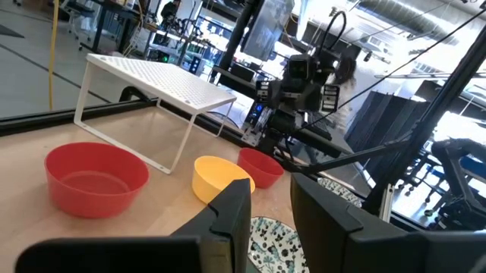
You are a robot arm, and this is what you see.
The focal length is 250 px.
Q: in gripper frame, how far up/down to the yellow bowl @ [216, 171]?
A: The up/down move of the end effector in its own frame that lines it up with the yellow bowl @ [216, 171] is 0.173 m down.
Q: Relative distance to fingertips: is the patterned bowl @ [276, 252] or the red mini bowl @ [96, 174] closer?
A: Pretty sure it's the patterned bowl.
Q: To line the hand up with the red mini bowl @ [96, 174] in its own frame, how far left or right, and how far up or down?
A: Move 0.229 m to the left and 0.116 m down.
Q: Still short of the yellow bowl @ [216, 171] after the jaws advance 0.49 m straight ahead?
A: No.
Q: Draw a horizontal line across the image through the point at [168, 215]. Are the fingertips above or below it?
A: In the image, the fingertips are above the point at [168, 215].
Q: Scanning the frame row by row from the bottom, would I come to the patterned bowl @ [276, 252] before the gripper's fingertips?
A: Yes.
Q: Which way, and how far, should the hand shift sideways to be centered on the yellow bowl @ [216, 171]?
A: About 0.068 m to the left, I think.
